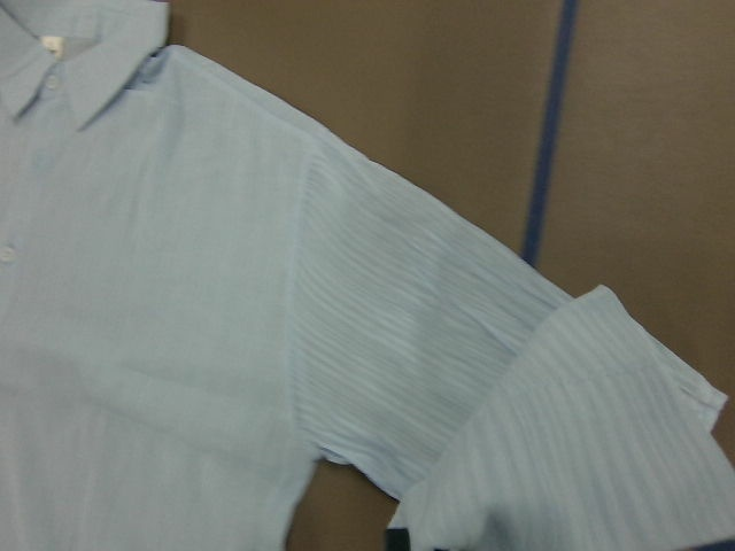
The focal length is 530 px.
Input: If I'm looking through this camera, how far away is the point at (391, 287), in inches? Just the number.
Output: 13.0
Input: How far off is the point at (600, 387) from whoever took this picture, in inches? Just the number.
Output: 9.5
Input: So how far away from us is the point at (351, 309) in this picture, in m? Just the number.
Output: 0.334
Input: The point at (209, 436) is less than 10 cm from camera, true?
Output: no
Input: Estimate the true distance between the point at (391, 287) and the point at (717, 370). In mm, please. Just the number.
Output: 183
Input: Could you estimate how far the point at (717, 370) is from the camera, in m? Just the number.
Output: 0.280
